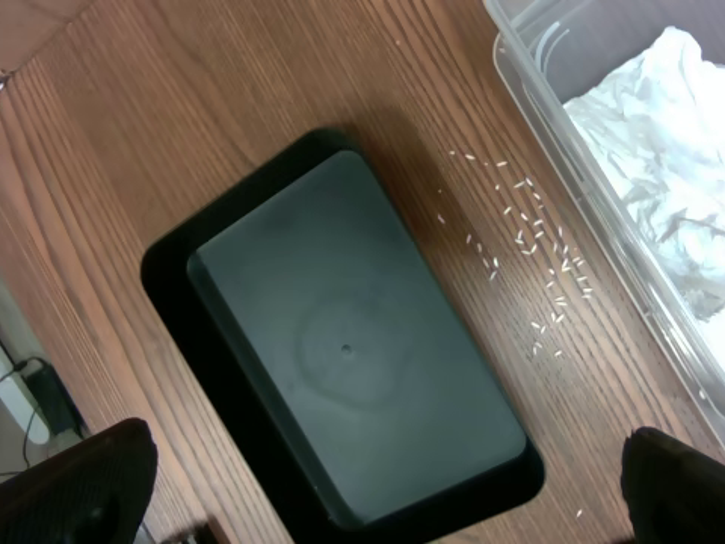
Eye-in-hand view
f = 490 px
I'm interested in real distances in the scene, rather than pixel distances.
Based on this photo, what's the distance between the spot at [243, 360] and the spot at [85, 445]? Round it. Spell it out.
Thirty-one centimetres
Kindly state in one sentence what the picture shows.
The picture shows a dark rectangular tray on a wood-grain surface beside scattered white grains and a transparent container with crumpled white contents.
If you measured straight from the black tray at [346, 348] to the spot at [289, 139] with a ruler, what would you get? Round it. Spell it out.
Sixteen centimetres
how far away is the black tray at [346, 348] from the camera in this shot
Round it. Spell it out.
Thirty-six centimetres
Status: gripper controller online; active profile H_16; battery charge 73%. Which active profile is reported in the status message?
H_16
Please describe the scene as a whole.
A black rectangular tray, apparently upside down, lies on a brown wood-grain surface, with many small white grain-like pieces scattered to its right. A clear plastic container holding crumpled white material stands at the upper right. Dark gripper fingers are visible at the lower left and lower right edges, and some cables appear at the far left.
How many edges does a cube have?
Twelve
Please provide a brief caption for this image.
Black tray and scattered white grains
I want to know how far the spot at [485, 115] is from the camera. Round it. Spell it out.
Thirty-two centimetres
